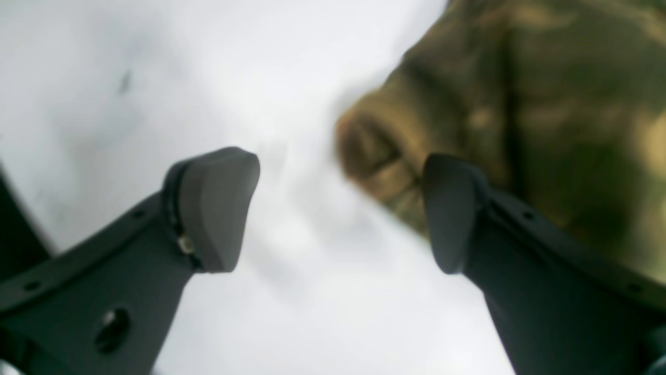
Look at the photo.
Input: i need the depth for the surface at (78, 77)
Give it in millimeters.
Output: 175 millimeters.
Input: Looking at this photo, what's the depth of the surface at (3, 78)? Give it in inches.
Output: 6.8 inches.
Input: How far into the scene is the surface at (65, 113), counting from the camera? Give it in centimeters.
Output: 17.3 centimeters.
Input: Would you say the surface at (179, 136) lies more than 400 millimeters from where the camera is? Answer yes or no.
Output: No.
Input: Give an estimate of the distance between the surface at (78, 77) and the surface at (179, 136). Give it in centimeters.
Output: 7.3 centimeters.
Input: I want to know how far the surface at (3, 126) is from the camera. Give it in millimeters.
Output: 170 millimeters.
